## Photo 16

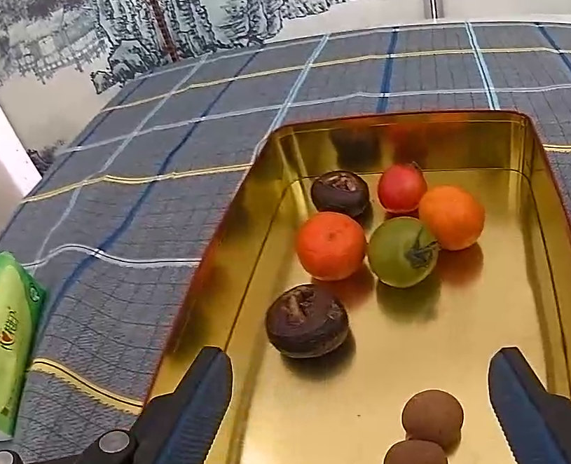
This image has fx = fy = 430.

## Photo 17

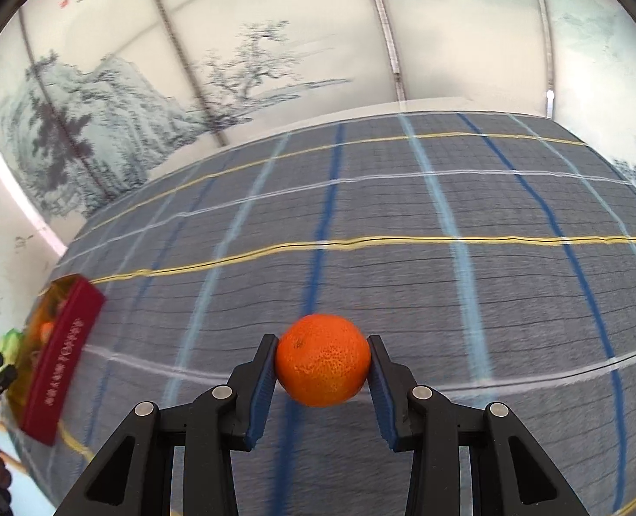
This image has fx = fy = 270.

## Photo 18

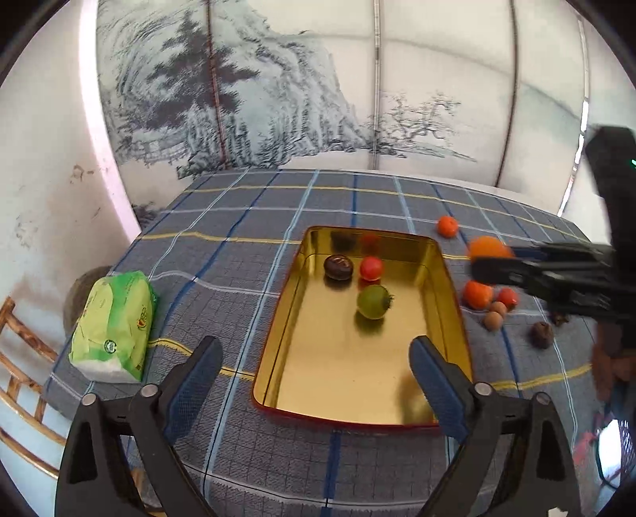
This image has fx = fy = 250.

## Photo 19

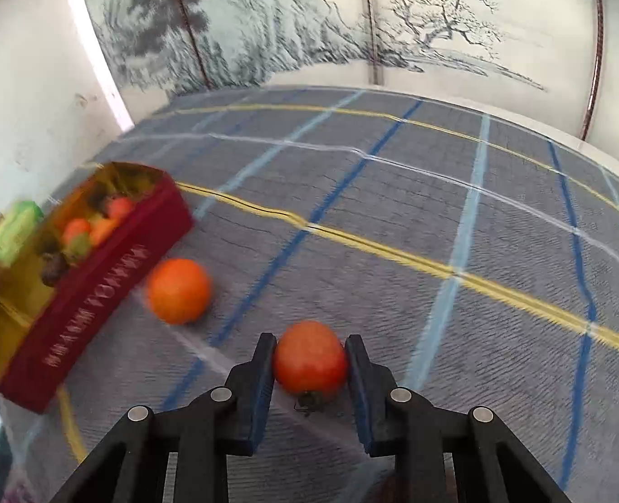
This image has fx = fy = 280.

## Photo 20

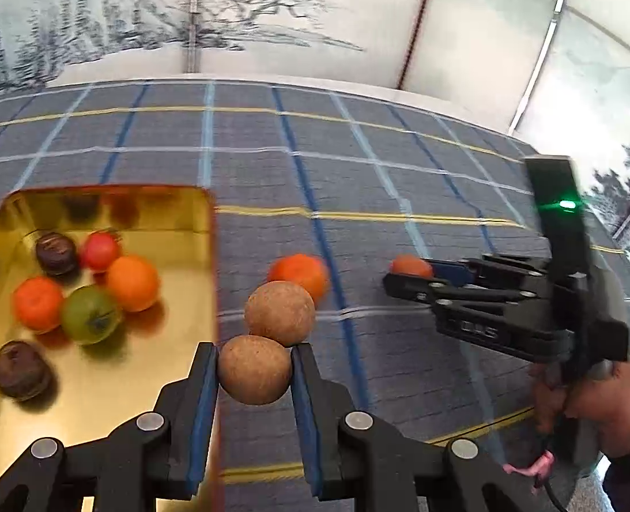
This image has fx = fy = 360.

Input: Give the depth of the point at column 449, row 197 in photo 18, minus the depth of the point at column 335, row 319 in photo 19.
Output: 37 centimetres.
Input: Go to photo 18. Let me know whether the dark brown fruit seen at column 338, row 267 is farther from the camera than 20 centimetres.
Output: Yes.
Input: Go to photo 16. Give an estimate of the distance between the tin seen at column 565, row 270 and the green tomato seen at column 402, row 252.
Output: Approximately 8 centimetres.
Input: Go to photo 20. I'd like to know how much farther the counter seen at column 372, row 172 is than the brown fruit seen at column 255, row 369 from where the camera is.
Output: Approximately 31 centimetres.
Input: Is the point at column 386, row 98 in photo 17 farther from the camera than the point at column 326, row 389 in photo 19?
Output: Yes.
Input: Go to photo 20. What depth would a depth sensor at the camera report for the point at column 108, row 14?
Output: Approximately 48 centimetres.
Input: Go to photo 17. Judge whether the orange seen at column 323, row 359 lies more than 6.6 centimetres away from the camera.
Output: Yes.
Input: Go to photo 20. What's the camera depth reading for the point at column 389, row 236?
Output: Approximately 34 centimetres.
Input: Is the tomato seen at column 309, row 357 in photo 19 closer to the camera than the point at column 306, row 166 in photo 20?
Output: Yes.
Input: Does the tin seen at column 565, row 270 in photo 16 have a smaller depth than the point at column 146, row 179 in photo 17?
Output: Yes.
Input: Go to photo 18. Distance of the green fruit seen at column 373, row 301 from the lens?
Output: Approximately 25 centimetres.
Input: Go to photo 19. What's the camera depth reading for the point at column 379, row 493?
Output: Approximately 8 centimetres.
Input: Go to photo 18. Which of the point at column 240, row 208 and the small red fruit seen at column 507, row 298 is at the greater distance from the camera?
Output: The point at column 240, row 208.
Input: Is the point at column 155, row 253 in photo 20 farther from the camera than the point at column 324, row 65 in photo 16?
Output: No.
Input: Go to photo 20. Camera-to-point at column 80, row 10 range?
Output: Approximately 44 centimetres.
